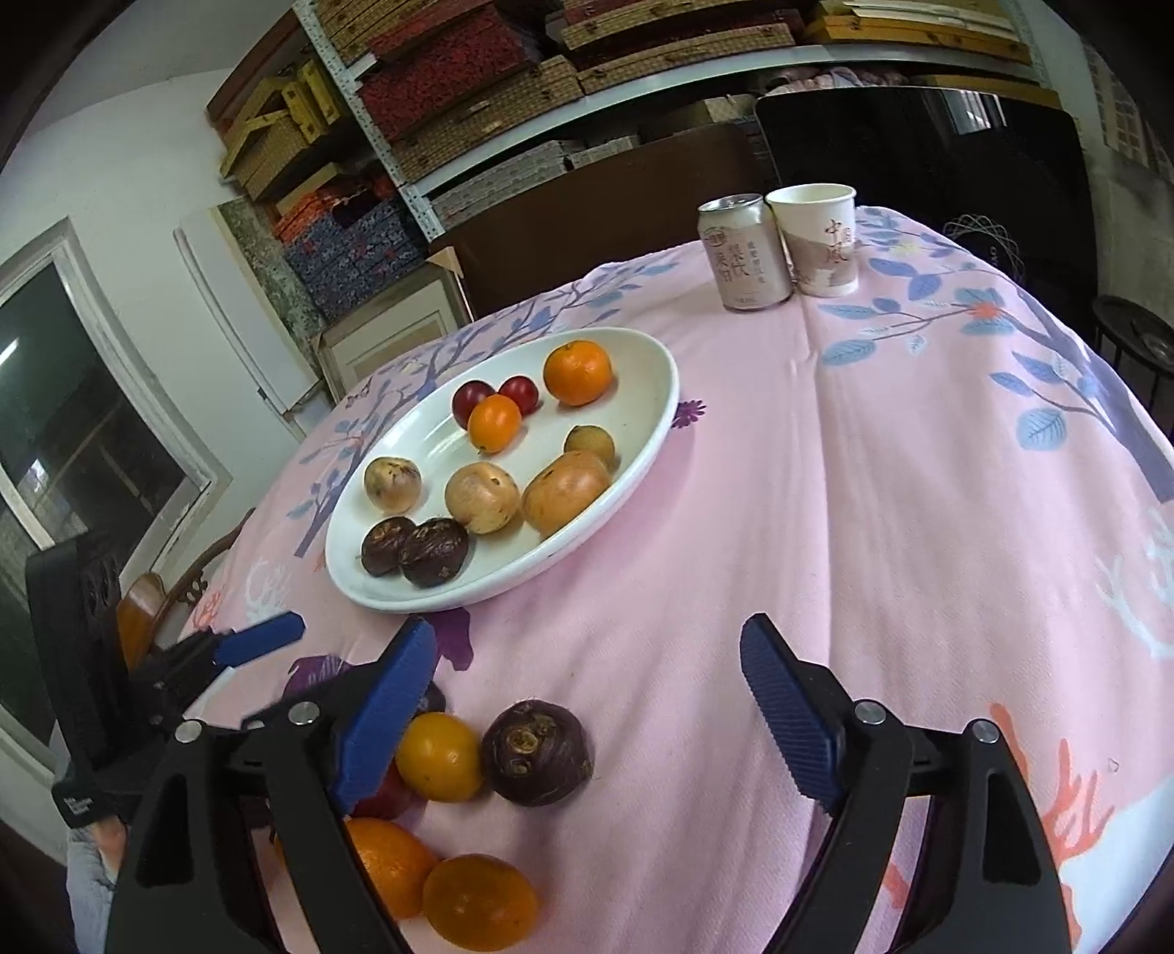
To find the paper cup in a copy of this photo rotated 180 degrees, should you look on the right or left?
(A) left
(B) right
A
For an arm entering from the right edge of the camera's view, which of the paper cup or the red fruit @ (470, 392) is first in line?
(A) the red fruit
(B) the paper cup
B
Cropping away the upper part of the picture bit by bit, which of the paper cup or the orange @ (577, 372) is the last to remain?
(A) the paper cup
(B) the orange
B
